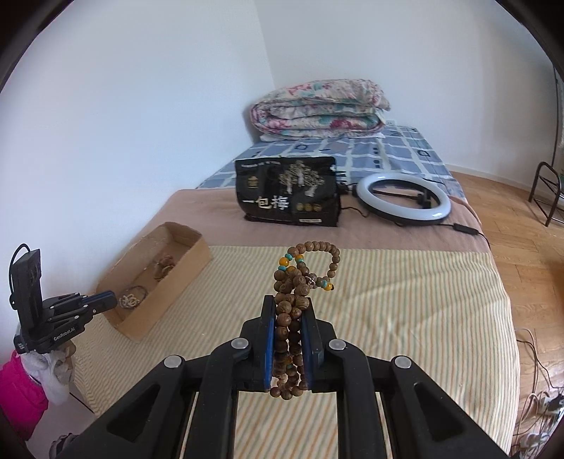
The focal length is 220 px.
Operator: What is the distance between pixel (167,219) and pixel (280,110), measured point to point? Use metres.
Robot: 0.827 metres
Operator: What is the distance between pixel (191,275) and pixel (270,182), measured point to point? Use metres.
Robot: 0.257 metres
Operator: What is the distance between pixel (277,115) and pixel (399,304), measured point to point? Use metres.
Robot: 1.109 metres
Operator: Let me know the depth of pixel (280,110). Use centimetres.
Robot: 100.9 centimetres
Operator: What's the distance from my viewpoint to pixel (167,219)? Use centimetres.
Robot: 63.5 centimetres
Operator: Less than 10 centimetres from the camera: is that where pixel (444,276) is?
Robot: no
